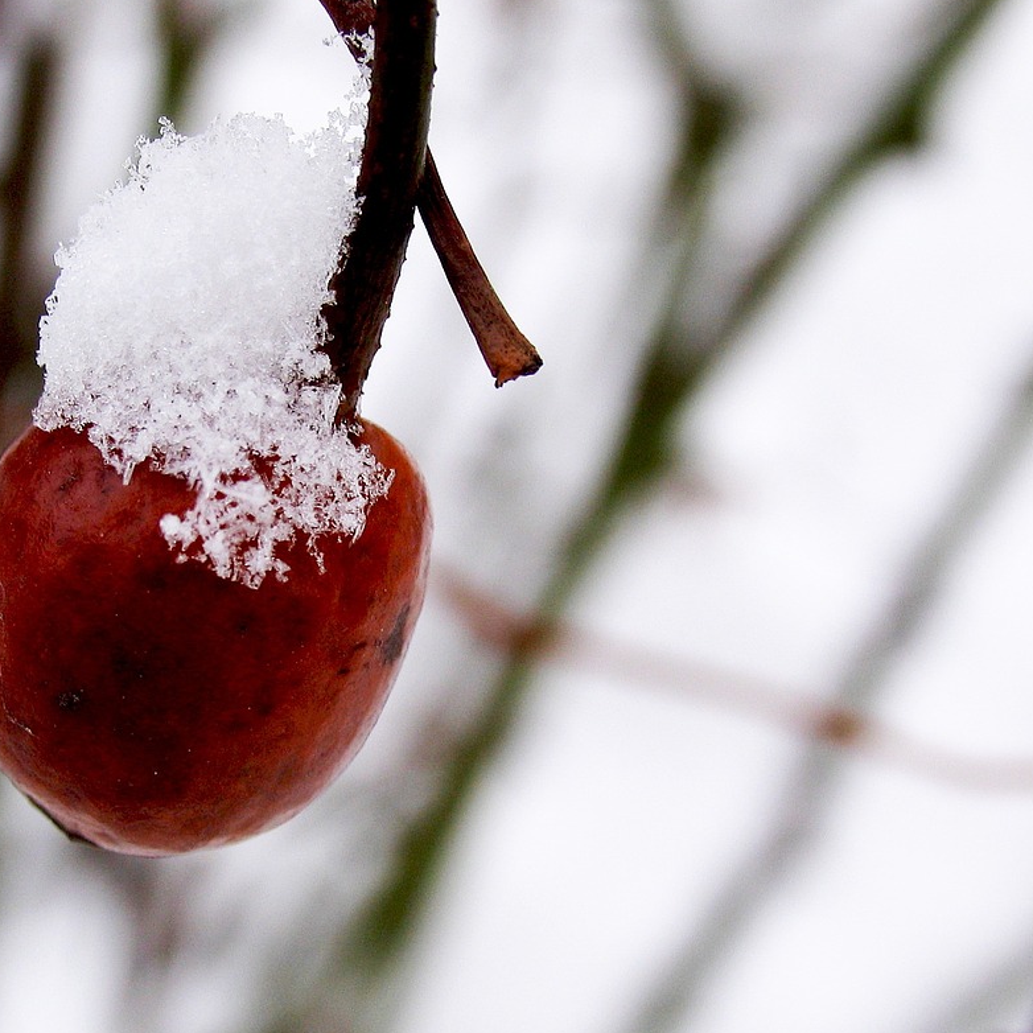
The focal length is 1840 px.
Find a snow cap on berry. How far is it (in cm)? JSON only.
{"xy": [217, 337], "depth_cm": 6.1}
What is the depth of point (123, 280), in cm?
6.4
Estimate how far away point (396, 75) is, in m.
0.050
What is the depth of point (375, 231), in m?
0.054
